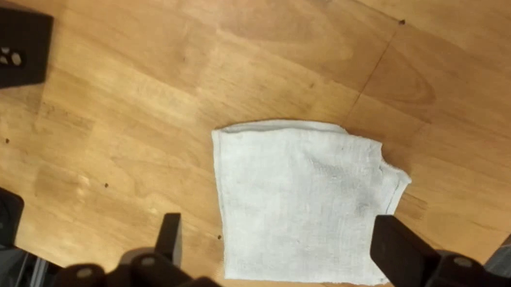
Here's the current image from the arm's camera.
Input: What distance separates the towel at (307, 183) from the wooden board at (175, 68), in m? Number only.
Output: 0.198
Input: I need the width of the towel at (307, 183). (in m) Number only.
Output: 0.205
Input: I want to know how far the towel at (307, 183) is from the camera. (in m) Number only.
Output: 0.411
